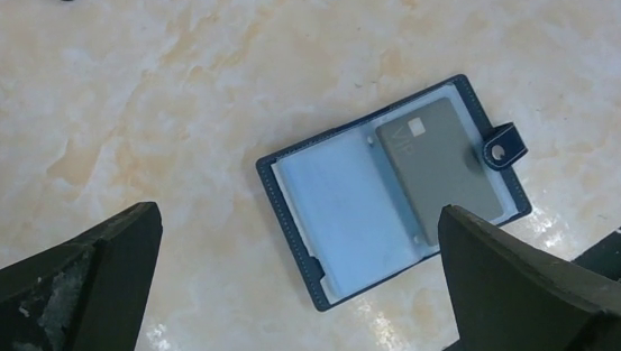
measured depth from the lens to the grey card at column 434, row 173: 0.318m.
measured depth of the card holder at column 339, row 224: 0.304m.
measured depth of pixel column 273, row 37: 0.337m.
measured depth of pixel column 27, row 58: 0.337m.
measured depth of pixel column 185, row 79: 0.335m.
